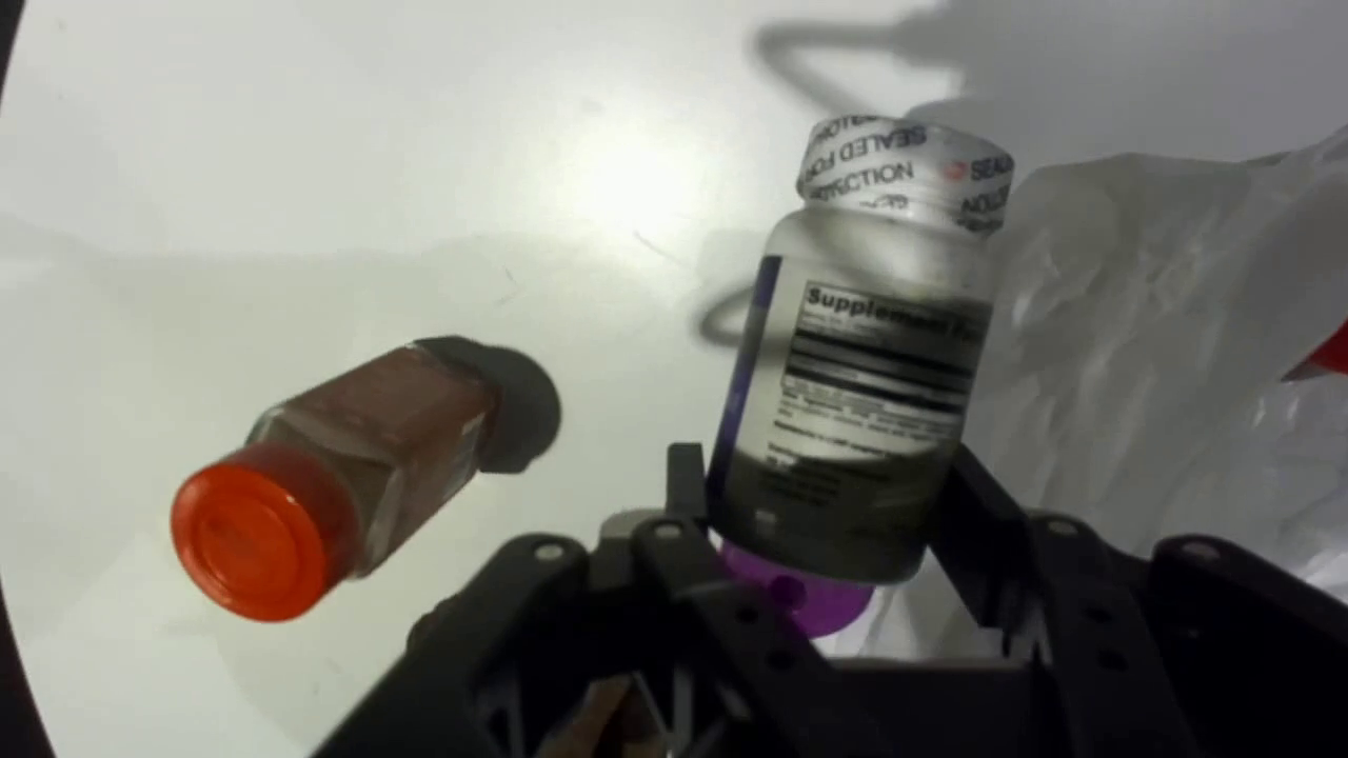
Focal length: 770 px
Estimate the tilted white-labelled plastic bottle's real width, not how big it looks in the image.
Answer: ~4.4 centimetres.
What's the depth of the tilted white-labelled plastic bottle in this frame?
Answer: ~13.6 centimetres.
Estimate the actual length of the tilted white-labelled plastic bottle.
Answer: ~8.4 centimetres.
